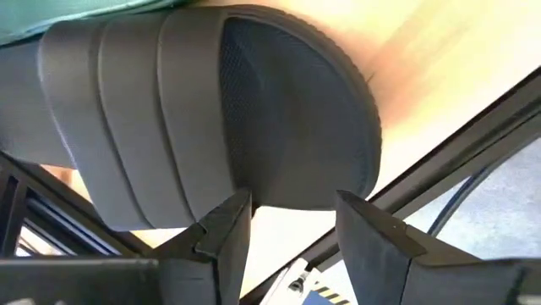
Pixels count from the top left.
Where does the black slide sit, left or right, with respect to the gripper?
Left
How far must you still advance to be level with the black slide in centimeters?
1.9 cm
